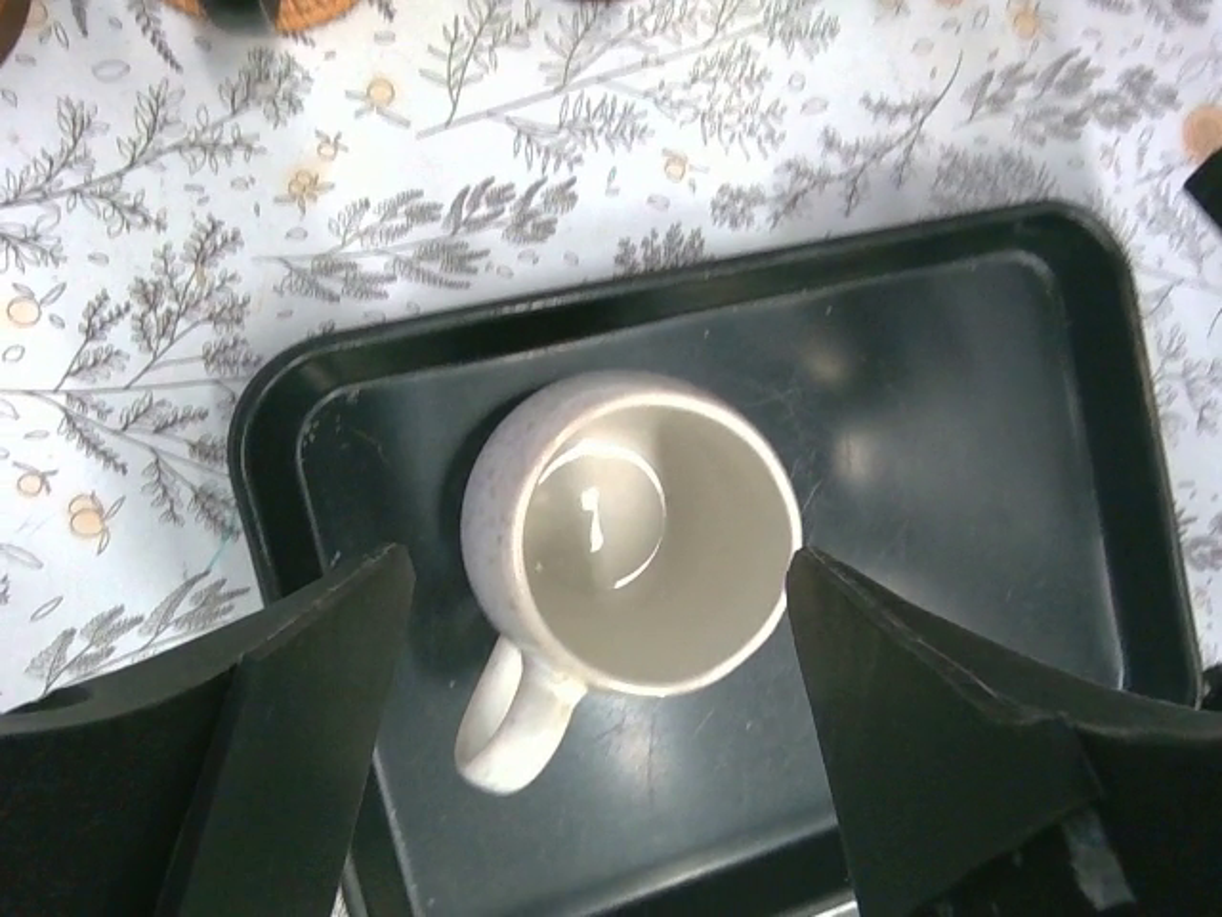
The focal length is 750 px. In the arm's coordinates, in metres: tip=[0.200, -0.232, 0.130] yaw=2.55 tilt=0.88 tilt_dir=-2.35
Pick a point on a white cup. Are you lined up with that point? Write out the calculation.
White cup: pixel (634, 526)
Spot straight below the gripper: (530, 518)
Gap right in the image ≈ 0.037 m
Gap up in the image ≈ -0.004 m
Image right, in the arm's axes = (cos(yaw), sin(yaw)) = (cos(2.55), sin(2.55)) = (-0.830, 0.558)
Image up, in the arm's axes = (-sin(yaw), cos(yaw)) = (-0.558, -0.830)
Move = gap right · image right + gap up · image up = 0.037 · (-0.830, 0.558) + (-0.004) · (-0.558, -0.830) = (-0.028, 0.024) m
New position = tip + move = (0.200, -0.232) + (-0.028, 0.024) = (0.172, -0.208) m
Length of the move = √((-0.028)² + 0.024²) = 0.037 m
Lined up (within 0.02 m)? 0.037 ≥ 0.02, so no
